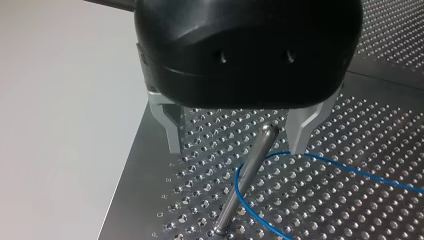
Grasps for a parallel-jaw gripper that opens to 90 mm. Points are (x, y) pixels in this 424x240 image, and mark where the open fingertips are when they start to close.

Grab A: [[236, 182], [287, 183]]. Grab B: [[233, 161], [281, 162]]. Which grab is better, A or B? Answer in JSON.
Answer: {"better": "B", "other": "misses"}

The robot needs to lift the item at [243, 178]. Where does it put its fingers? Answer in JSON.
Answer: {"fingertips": [[233, 161], [281, 167]]}

